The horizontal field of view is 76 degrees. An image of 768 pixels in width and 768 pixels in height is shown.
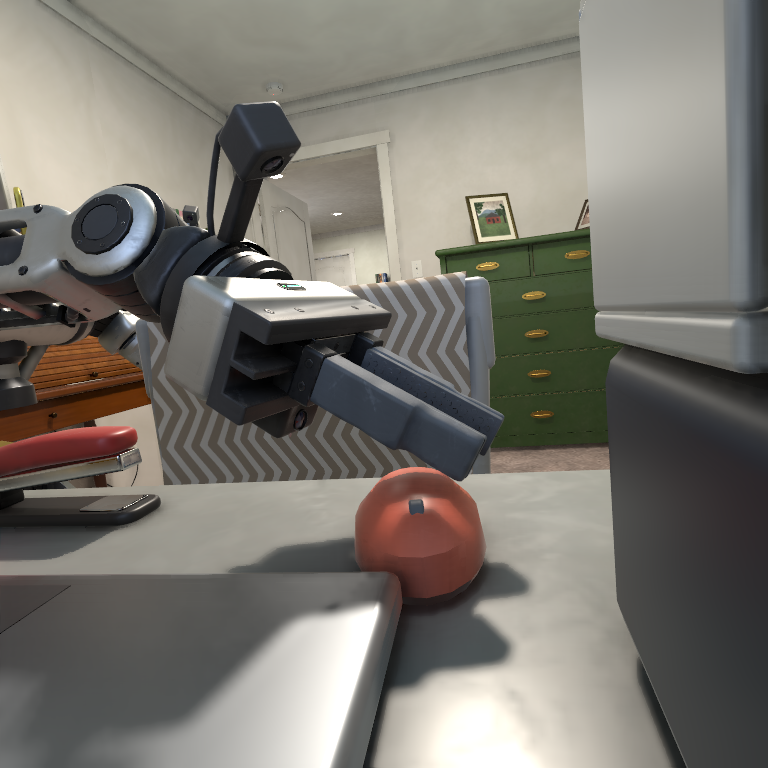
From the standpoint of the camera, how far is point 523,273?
280.1cm

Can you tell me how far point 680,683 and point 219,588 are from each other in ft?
0.47

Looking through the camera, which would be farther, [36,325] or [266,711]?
[36,325]

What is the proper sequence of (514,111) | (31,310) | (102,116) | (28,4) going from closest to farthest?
(31,310), (28,4), (102,116), (514,111)

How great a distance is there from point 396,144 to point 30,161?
6.955ft

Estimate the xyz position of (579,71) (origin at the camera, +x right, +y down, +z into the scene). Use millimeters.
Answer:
(1194, -1909, 2976)

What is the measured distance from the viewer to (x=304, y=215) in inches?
175.73

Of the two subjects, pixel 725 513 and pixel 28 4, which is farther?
pixel 28 4

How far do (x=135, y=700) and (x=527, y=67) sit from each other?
3686 millimetres

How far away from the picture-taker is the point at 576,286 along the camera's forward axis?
108.29 inches

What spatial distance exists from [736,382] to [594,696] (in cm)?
10.4

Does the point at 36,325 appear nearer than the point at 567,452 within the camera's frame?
Yes

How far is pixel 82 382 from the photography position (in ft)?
5.13

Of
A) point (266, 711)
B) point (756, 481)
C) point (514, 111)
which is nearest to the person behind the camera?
point (756, 481)

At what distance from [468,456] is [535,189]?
3.34m

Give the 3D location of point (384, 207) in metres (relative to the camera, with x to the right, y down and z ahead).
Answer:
(0.003, -1.207, 3.332)

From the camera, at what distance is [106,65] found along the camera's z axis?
2.40 m

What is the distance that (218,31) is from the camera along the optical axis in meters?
2.52

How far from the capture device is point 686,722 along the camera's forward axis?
0.09 metres

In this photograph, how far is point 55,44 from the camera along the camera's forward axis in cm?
211.5

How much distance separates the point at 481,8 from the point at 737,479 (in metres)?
3.23

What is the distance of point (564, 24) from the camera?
2.80 m

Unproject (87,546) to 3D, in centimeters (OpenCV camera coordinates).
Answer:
(-16.7, 9.2, 27.5)
